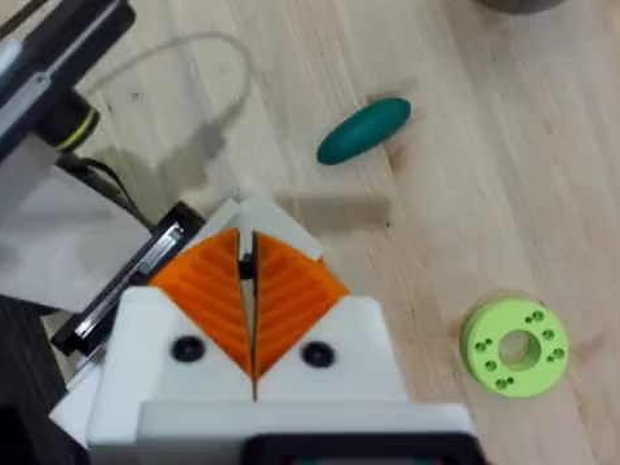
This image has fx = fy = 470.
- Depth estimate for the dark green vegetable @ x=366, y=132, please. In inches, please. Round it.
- Depth: 16 in.
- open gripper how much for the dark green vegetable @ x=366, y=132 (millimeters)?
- Around 35 mm across.
